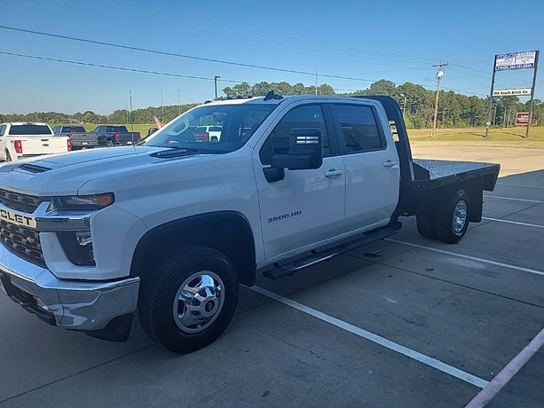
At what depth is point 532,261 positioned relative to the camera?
18.5 feet

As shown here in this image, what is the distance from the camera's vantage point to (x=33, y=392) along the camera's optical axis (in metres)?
2.92

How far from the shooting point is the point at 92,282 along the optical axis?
2769mm

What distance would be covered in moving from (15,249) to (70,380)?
1.05 metres

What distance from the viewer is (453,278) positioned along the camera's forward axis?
196 inches

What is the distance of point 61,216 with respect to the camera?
2726 mm

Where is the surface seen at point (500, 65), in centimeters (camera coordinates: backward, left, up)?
(-5078, -2733, 1658)

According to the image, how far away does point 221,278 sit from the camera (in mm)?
3427

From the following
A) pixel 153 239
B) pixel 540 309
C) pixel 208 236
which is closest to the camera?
pixel 153 239

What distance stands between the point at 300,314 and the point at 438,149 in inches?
1136

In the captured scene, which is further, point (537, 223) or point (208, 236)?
point (537, 223)

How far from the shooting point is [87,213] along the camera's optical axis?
8.88 ft

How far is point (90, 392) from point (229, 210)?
5.19 ft

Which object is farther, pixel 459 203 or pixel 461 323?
pixel 459 203

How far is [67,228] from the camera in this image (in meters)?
2.73

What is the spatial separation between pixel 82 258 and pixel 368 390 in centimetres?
209

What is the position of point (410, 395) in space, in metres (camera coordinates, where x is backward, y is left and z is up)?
(-2.83, -0.92, -1.27)

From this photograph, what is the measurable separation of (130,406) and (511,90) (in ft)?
199

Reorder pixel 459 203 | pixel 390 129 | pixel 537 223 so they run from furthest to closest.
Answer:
pixel 537 223 > pixel 459 203 > pixel 390 129

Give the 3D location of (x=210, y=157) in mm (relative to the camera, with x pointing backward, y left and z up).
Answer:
(-3363, 480, 365)

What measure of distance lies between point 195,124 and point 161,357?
2.29 m

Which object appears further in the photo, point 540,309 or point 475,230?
point 475,230

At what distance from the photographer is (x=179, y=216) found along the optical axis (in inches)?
121
